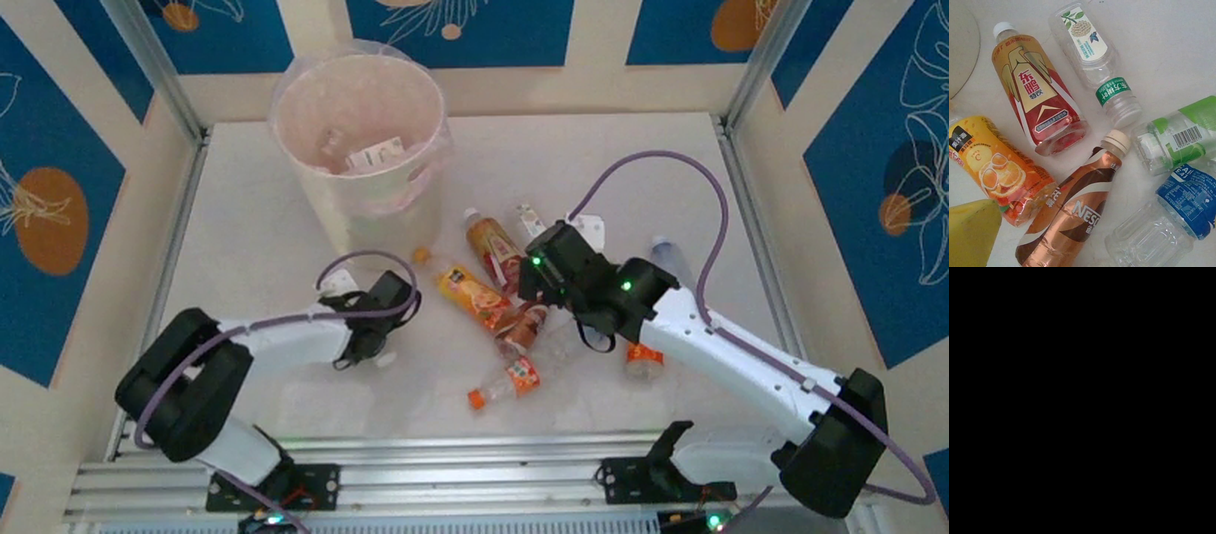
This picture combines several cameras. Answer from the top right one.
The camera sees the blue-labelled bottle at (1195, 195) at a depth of 194 millimetres.
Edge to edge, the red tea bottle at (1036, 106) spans 61 millimetres.
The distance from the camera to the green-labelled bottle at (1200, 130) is 214 millimetres.
